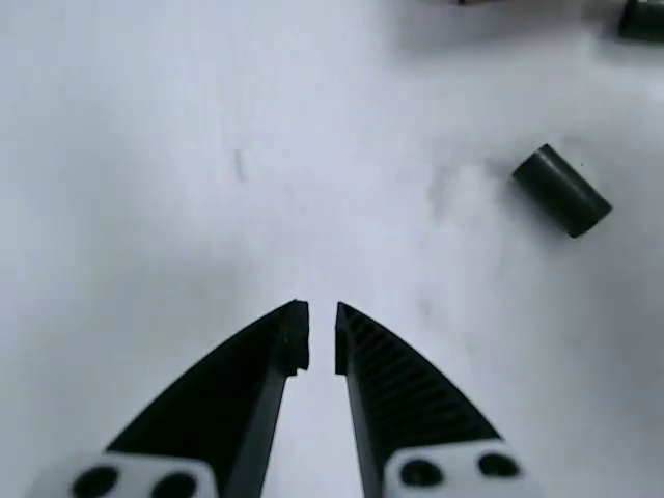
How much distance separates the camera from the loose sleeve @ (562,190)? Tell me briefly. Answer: About 0.173 m from the camera.
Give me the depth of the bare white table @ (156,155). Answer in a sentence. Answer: The depth is 0.228 m.
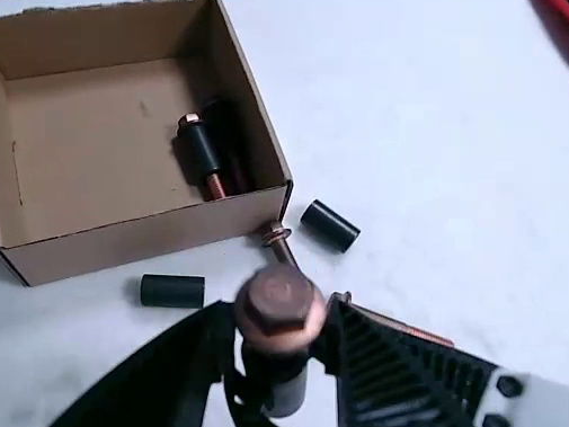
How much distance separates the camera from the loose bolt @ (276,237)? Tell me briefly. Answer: About 0.302 m from the camera.
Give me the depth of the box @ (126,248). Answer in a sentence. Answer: The depth is 0.276 m.
